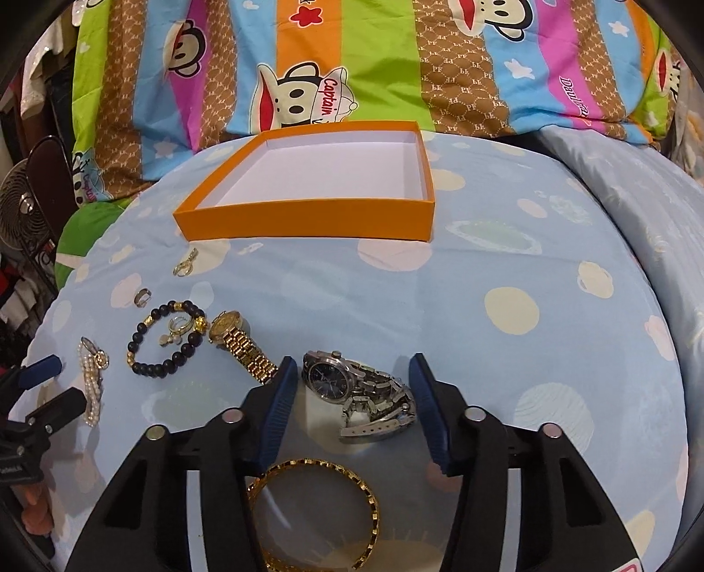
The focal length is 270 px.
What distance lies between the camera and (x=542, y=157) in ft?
0.94

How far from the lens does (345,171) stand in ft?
0.85

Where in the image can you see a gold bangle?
(317,511)

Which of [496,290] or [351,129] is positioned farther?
[351,129]

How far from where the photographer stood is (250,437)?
70 millimetres

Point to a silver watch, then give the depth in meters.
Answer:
[361, 392], 0.111 meters

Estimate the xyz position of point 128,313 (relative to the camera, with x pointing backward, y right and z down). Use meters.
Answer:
(-0.168, -0.187, 0.014)

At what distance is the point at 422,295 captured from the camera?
0.496 feet

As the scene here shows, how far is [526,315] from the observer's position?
13.4cm

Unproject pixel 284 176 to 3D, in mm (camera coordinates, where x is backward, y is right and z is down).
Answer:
(-267, -75, -129)

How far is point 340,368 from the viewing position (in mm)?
111

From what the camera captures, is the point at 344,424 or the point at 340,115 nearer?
the point at 344,424

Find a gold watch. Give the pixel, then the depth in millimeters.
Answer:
(242,348), 127 millimeters

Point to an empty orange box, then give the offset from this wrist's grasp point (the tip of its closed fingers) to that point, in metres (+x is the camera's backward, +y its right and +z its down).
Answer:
(304, 220), offset (-0.052, -0.035, -0.089)

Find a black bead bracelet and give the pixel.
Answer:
[169,339]

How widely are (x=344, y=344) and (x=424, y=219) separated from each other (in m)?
0.09

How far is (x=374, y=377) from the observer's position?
114 millimetres

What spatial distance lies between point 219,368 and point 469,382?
0.13m

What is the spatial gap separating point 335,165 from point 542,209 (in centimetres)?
21.7

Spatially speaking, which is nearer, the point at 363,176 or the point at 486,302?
the point at 486,302

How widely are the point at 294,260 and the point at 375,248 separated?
5.5cm

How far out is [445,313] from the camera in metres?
0.14
